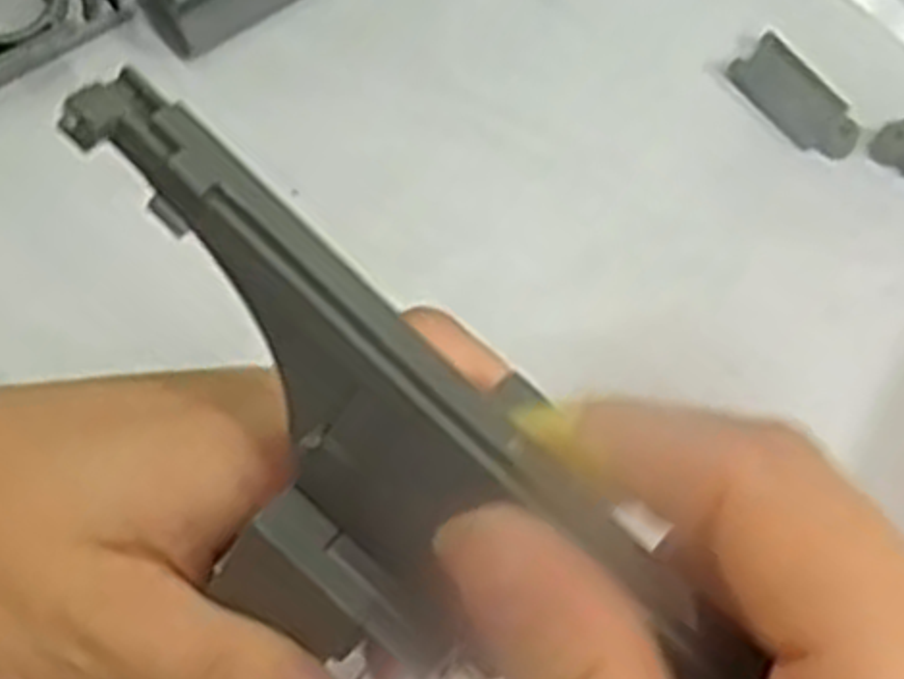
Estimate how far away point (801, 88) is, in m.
0.342
